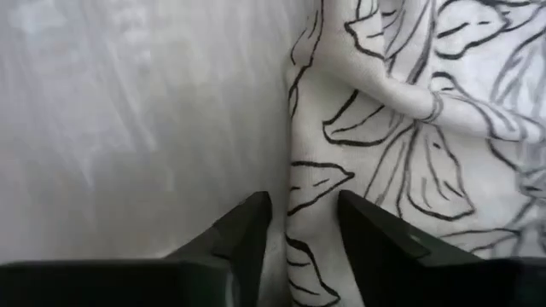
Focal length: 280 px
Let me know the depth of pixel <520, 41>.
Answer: 10.7 centimetres.
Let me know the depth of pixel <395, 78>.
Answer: 9.6 centimetres.
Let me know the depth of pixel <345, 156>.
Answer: 10.1 centimetres.
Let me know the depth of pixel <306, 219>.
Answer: 10.0 centimetres.
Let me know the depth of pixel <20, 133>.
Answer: 8.6 centimetres.
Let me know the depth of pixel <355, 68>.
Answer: 9.1 centimetres.
